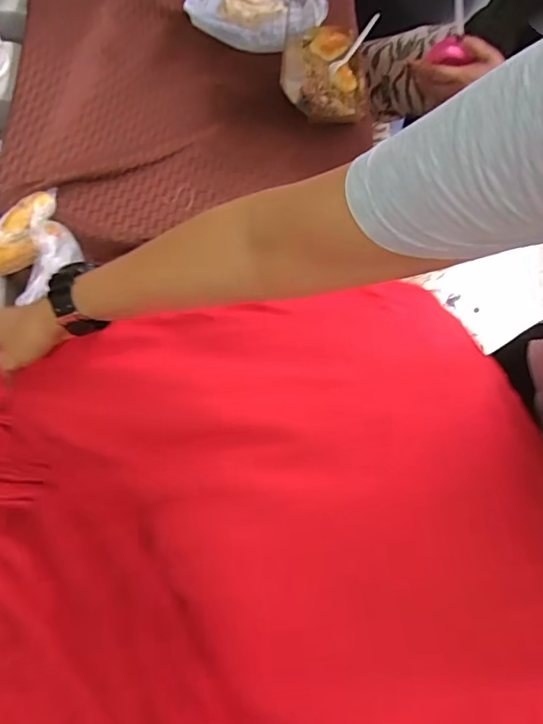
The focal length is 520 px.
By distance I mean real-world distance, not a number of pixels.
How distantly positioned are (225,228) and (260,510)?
0.778ft

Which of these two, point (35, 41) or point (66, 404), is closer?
point (66, 404)

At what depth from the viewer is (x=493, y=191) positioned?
237mm

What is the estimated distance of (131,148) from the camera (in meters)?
0.814

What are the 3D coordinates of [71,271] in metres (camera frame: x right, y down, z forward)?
(-0.187, -0.090, 0.468)

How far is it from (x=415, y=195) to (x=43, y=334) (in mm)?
363

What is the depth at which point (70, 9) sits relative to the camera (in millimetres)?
808

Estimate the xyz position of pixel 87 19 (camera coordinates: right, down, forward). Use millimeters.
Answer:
(-326, -609, 823)

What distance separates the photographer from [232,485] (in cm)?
46.7

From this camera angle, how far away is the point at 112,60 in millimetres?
839

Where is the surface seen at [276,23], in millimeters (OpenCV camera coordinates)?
(6, -620, 860)

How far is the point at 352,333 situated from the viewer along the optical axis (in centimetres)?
50.2

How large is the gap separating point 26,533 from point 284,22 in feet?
2.924

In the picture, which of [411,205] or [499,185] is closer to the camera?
[499,185]

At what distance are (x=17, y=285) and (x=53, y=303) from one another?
0.375 m

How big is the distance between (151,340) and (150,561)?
20.0 centimetres

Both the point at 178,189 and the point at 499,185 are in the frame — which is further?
the point at 178,189

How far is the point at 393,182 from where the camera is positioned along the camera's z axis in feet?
0.898

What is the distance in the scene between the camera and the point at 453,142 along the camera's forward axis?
244 mm

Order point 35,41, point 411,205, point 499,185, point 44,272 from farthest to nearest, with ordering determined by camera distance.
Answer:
point 35,41
point 44,272
point 411,205
point 499,185

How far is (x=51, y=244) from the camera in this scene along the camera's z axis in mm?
741

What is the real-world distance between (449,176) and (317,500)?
301mm

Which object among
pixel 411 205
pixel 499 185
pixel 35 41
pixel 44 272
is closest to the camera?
pixel 499 185
